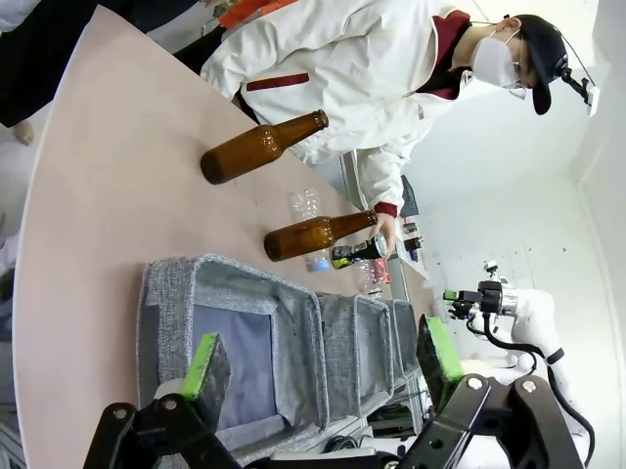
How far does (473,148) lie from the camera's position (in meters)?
2.90

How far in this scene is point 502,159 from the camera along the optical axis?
3.02 meters

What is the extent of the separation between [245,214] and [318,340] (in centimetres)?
23.2

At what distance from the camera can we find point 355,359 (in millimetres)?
560

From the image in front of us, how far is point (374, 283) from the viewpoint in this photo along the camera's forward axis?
1.10 meters

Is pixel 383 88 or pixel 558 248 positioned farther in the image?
pixel 558 248

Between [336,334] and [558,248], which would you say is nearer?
[336,334]

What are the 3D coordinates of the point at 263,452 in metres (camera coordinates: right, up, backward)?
(-0.056, -0.240, -0.346)

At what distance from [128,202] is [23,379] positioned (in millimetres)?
224

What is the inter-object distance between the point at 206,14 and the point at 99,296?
6.796ft

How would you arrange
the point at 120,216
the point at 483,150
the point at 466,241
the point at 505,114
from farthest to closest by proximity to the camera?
the point at 466,241 → the point at 483,150 → the point at 505,114 → the point at 120,216

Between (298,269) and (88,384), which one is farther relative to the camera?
(298,269)

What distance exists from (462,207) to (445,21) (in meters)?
3.27

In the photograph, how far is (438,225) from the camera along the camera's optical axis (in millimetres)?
3766

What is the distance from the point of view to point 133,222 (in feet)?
1.19

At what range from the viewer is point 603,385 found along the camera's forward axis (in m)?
2.35

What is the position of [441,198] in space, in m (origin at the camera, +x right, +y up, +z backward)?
(1.422, 0.459, -3.746)

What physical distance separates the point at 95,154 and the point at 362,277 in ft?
2.65

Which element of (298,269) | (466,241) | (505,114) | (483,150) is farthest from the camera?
(466,241)

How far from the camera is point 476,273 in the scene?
340.5cm

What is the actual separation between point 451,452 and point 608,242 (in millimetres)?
3751

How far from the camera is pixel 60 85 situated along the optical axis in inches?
11.35

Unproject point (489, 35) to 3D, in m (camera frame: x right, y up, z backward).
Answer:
(0.398, 0.463, -0.637)
